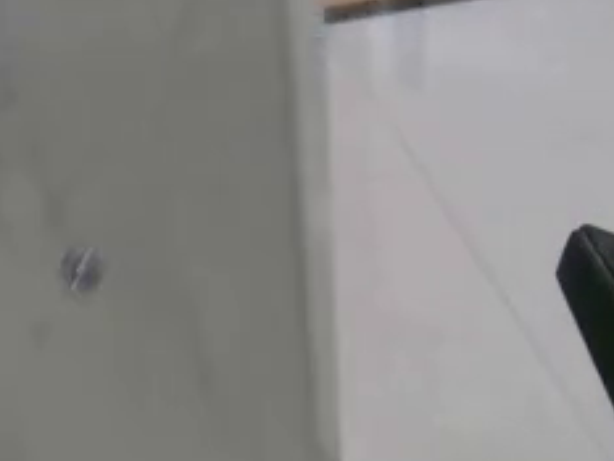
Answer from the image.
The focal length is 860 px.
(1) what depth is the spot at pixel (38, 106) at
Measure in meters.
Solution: 0.343 m
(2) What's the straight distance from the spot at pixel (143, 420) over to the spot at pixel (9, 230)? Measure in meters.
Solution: 0.132 m
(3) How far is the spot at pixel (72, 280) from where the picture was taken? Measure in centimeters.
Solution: 38.5 cm
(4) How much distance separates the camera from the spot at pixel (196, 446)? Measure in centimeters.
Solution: 45.0 cm
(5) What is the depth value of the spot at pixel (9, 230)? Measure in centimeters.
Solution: 36.3 cm
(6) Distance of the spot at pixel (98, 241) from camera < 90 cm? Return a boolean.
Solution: true
